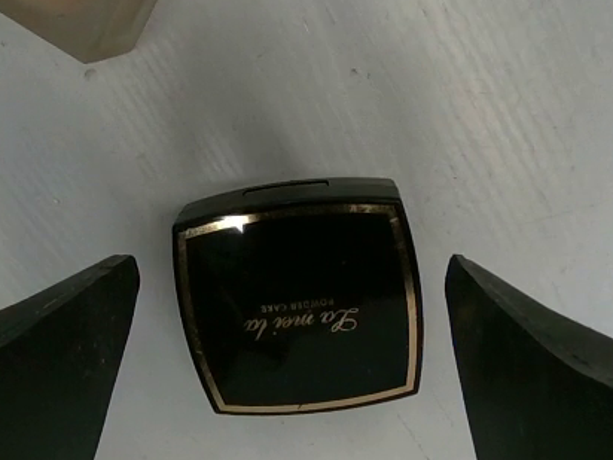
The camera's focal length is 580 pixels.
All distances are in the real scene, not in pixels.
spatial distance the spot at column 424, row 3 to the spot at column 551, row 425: 107 mm
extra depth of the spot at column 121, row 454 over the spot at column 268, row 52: 52 mm
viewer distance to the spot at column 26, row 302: 110 mm
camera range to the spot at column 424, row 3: 148 mm
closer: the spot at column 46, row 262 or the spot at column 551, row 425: The spot at column 551, row 425
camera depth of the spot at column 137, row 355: 190 mm
